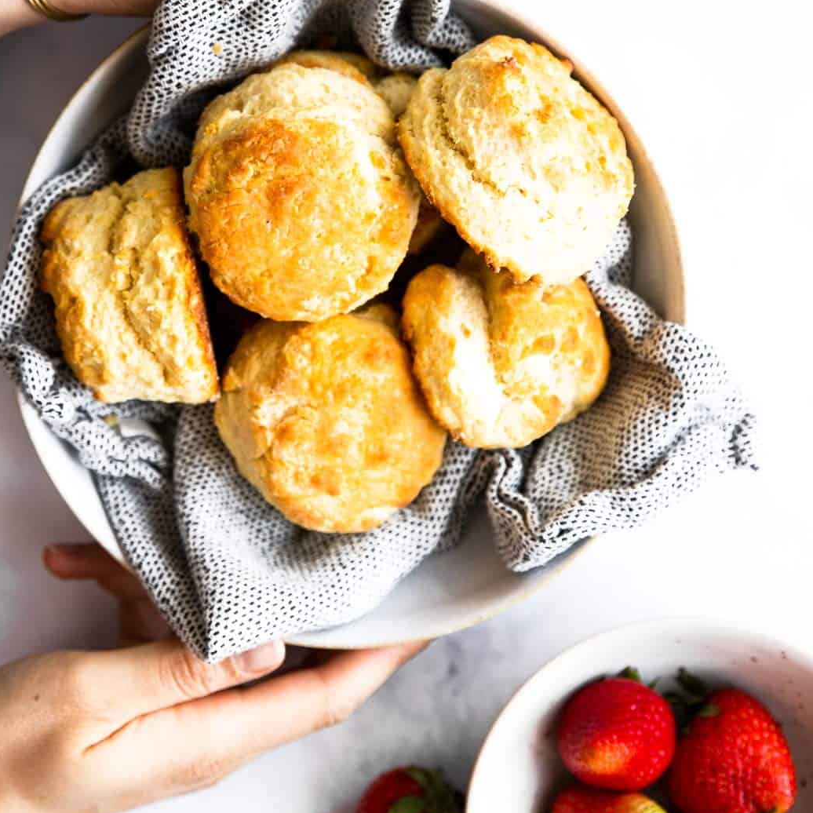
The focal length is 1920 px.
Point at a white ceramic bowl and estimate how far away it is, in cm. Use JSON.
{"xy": [472, 561], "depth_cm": 70.1}
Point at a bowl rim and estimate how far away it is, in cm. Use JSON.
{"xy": [665, 242], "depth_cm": 67.3}
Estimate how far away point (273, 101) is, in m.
0.646
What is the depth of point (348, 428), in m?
0.654
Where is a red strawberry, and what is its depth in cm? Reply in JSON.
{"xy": [730, 763], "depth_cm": 71.8}
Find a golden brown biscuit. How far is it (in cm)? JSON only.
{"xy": [300, 194], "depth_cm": 63.1}
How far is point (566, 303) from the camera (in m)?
0.658
